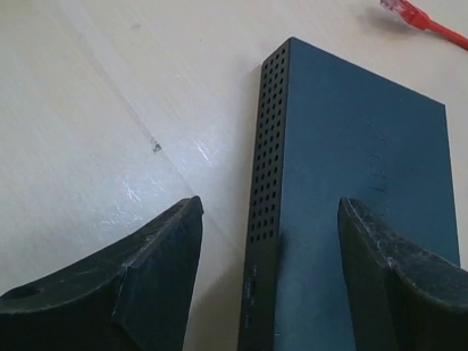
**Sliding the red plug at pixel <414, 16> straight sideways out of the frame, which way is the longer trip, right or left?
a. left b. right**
a. left

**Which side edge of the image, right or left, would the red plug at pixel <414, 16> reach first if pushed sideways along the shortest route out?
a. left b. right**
b. right

